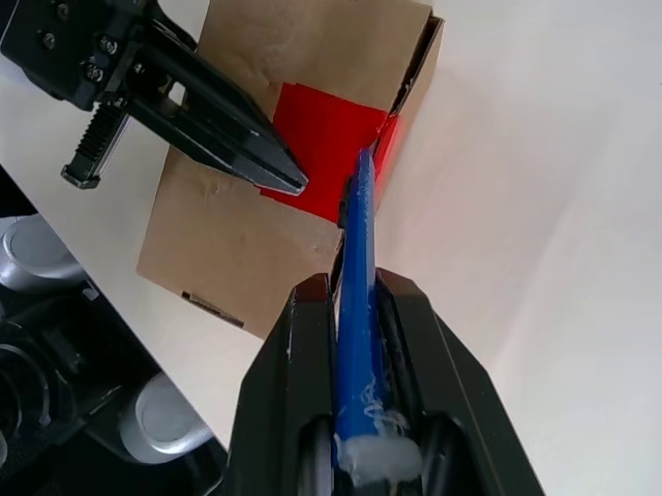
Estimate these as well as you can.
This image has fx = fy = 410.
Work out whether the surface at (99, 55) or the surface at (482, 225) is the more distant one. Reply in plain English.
The surface at (482, 225) is further away.
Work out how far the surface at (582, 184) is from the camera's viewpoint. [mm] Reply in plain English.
Approximately 214 millimetres.
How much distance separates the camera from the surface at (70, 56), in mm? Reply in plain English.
137 millimetres, roughly.
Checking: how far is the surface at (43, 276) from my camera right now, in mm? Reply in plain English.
I'd estimate 393 millimetres.
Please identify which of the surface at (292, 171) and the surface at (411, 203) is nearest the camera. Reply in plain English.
The surface at (292, 171) is nearer.
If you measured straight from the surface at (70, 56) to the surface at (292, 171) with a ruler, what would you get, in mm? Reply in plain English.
The distance is about 84 millimetres.
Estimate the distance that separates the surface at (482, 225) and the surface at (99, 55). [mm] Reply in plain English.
Roughly 197 millimetres.
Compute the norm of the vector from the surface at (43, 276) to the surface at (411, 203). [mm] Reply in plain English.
They're about 364 millimetres apart.
